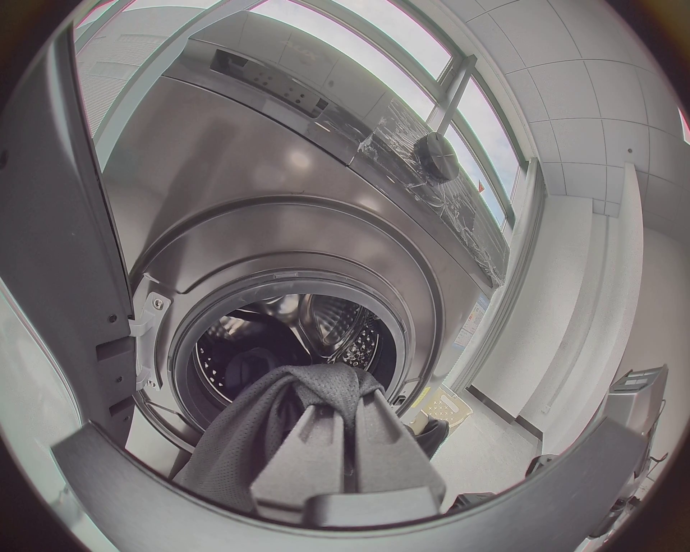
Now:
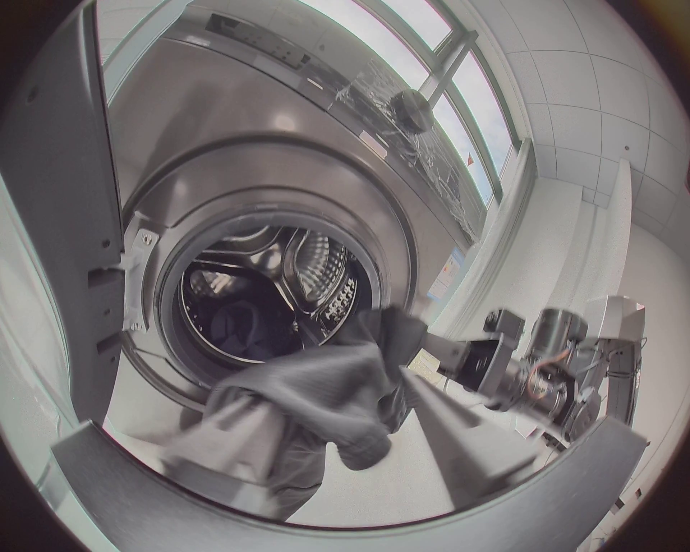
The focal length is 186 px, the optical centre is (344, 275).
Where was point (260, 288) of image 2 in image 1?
[275, 333]
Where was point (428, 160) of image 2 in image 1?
[454, 209]
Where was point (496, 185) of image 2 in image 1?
[508, 209]
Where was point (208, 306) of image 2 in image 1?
[223, 349]
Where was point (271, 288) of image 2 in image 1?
[287, 332]
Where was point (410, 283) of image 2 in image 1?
[435, 337]
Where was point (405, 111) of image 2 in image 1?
[430, 159]
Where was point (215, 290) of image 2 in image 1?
[229, 331]
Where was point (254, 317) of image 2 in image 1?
[271, 367]
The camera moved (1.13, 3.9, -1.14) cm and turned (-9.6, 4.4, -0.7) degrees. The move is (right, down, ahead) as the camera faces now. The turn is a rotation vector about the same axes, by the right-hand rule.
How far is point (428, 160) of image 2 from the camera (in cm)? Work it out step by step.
In image 1: (454, 209)
Lens distortion: too large to triangulate
Depth by eye ≈ 20.8 cm
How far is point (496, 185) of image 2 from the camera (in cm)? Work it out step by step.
In image 1: (508, 209)
Lens distortion: too large to triangulate
Depth by eye ≈ 155.6 cm
